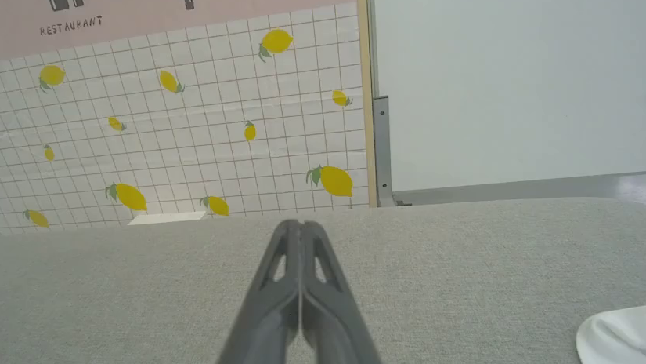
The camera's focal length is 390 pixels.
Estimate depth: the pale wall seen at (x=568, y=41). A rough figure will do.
Roughly 40 inches.
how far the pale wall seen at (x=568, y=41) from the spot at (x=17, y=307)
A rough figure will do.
roughly 48 inches
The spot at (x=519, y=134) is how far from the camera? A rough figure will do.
Estimated at 44 inches.
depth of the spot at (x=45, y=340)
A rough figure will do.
The depth is 12 inches.
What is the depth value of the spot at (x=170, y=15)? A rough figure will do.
Around 35 inches.
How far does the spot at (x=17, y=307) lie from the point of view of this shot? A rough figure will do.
Close to 14 inches.
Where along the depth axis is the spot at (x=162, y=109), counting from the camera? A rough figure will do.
Around 38 inches.
